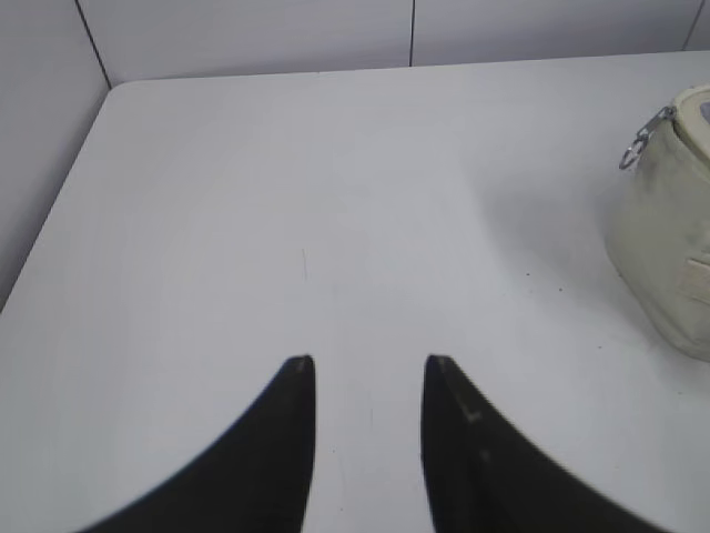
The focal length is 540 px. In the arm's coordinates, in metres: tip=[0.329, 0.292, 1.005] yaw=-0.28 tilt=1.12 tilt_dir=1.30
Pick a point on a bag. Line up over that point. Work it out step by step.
Bag: at (666, 245)
Spot straight below the gripper: below the image
Gap right in the image ≈ 0.213 m
Gap up in the image ≈ 0.214 m
Image right, in the arm's axes = (cos(yaw), sin(yaw)) = (cos(-0.28), sin(-0.28)) = (0.961, -0.276)
Image up, in the arm's axes = (-sin(yaw), cos(yaw)) = (0.276, 0.961)
Move = gap right × image right + gap up × image up = 0.213 × (0.961, -0.276) + 0.214 × (0.276, 0.961) = (0.264, 0.147) m
Target = tip + move = (0.329, 0.292) + (0.264, 0.147) = (0.593, 0.439) m
Distance to move = √(0.264² + 0.147²) = 0.302 m
Lined up already (within 0.02 m)? 0.302 ≥ 0.02, so no
